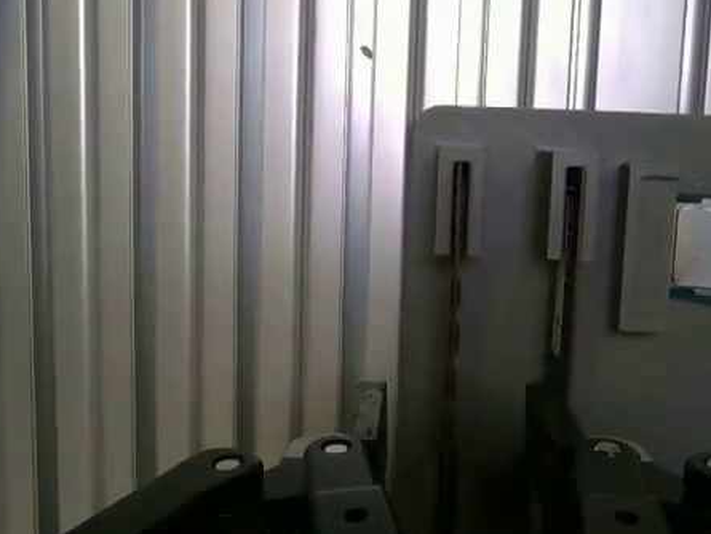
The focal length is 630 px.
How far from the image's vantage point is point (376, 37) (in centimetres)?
22.2

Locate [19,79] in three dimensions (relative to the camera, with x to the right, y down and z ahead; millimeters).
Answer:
(-123, -70, 239)

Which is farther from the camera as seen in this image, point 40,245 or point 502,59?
point 40,245

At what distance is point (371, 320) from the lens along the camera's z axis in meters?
0.238

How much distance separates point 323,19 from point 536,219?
10.4 cm

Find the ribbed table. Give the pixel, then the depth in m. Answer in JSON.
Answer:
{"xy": [189, 159], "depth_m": 0.237}

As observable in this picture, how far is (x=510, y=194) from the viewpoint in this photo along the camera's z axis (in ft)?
0.706

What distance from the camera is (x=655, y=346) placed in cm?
21.9

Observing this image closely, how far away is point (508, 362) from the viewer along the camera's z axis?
22.6 centimetres

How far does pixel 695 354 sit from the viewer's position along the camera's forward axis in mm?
218

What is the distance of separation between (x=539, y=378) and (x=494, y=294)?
0.035 m

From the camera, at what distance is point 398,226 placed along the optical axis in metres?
0.231

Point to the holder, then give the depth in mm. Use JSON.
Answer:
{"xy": [699, 384], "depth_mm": 219}

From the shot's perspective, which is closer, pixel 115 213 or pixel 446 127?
pixel 446 127

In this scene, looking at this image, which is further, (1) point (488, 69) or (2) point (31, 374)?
(2) point (31, 374)

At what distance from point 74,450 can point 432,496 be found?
0.141 metres

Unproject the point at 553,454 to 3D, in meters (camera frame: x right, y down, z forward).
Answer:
(0.038, 0.036, 0.120)

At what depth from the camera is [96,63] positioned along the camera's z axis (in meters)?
0.235

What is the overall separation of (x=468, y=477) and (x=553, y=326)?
2.52 inches
